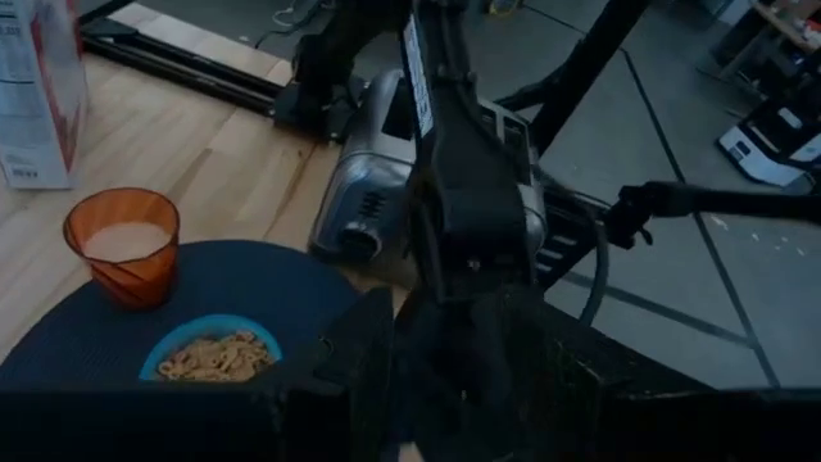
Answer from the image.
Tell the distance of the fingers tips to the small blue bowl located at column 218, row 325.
38 centimeters away.
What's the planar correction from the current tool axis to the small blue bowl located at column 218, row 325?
It's 21 centimeters left and 17 centimeters down in the gripper's frame.
